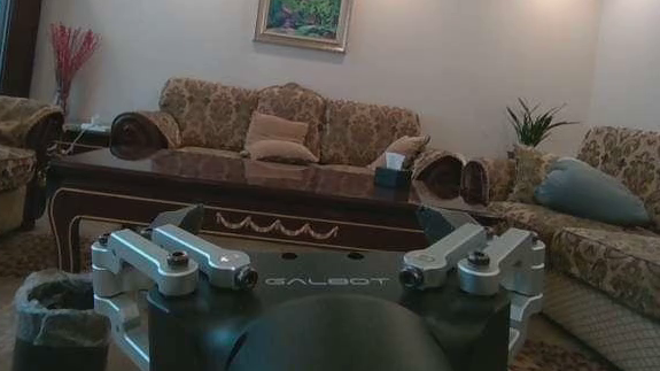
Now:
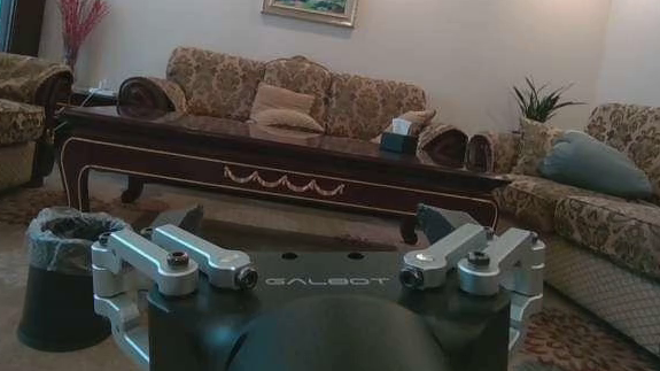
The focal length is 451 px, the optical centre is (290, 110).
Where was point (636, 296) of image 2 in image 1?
[637, 336]
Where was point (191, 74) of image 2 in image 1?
[184, 105]
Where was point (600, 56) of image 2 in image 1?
[592, 74]
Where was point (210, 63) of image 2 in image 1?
[203, 94]
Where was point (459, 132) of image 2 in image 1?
[454, 158]
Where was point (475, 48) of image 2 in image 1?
[467, 70]
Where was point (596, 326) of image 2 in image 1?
[599, 365]
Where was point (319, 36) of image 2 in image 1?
[312, 62]
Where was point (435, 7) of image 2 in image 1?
[426, 30]
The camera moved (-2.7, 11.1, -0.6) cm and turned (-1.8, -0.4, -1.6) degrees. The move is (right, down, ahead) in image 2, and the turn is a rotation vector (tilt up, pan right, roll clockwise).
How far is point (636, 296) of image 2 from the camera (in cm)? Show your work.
Match in image 1: (637, 336)
Lens distortion: small
Without the rotation = (637, 336) rotated by (1.8, 0.4, 1.6) degrees = (630, 329)
Shift in y = 329 − 296 = 33 px
Pixels from centre = 329 − 110 = 219 px
Depth = (focal length × move down − pixels from centre × move ahead) ÷ shift = (451 × 11.1 − 219 × (-0.6)) ÷ 33 = (5006.1 − (-131.4)) ÷ 33 = 5137.5 ÷ 33 = 155.7 cm
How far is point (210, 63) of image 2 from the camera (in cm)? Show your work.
Match in image 1: (203, 94)
Lens distortion: small
Without the rotation = (203, 94) rotated by (1.8, 0.4, 1.6) degrees = (207, 77)
Shift in y = 77 − 63 = 14 px
Pixels from centre = 77 − 110 = -33 px
Depth = (focal length × move down − pixels from centre × move ahead) ÷ shift = (451 × 11.1 − (-33) × (-0.6)) ÷ 14 = (5006.1 − 19.8) ÷ 14 = 4986.3 ÷ 14 = 356.2 cm
